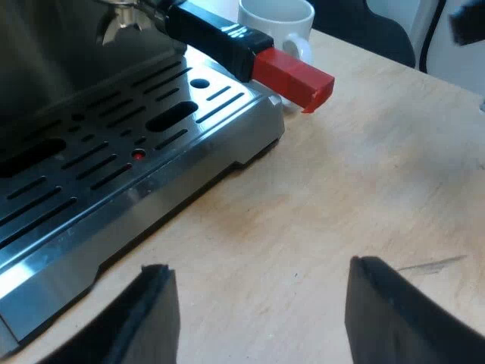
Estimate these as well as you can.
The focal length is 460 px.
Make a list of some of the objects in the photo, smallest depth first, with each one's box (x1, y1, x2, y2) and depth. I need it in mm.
1. black portafilter: [449, 0, 485, 46], 304 mm
2. silver espresso machine: [0, 0, 284, 357], 371 mm
3. white mug: [238, 0, 315, 64], 462 mm
4. black chair: [309, 0, 416, 67], 1071 mm

